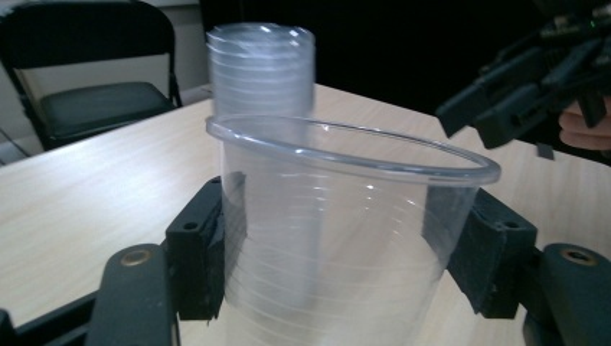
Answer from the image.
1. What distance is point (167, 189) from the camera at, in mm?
344 mm
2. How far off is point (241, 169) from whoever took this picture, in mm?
63 mm
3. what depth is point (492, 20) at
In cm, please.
78 cm
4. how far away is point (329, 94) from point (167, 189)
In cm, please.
38 cm
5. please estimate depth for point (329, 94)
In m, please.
0.62 m
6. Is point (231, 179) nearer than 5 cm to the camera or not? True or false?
false
